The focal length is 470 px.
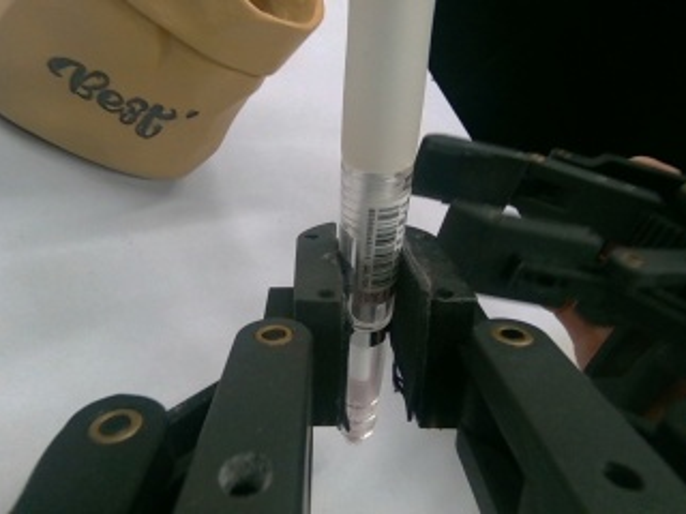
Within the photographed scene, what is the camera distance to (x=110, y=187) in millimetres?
151

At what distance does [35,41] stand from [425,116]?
33.9cm

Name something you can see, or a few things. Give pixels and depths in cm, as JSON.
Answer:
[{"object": "white pen", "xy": [382, 161], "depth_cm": 6.6}]

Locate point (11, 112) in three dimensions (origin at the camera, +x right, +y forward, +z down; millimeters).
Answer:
(-95, 127, -42)

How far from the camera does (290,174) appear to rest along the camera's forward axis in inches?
8.96

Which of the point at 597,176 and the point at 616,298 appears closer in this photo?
the point at 616,298

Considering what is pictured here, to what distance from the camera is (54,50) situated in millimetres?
114

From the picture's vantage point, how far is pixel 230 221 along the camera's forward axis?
18.3cm

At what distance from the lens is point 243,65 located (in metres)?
0.126

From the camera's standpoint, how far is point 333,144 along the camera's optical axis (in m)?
0.274

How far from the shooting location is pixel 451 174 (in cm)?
17.2

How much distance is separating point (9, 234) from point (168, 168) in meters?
0.052

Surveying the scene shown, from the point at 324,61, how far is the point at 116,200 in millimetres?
215

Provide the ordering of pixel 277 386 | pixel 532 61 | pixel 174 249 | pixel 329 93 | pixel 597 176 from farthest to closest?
pixel 532 61 → pixel 329 93 → pixel 597 176 → pixel 174 249 → pixel 277 386

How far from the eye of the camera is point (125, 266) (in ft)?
0.463

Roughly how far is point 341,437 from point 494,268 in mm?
87

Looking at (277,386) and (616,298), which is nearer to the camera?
(277,386)

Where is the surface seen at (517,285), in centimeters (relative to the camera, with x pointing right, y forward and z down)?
(4.7, 12.9, 0.8)
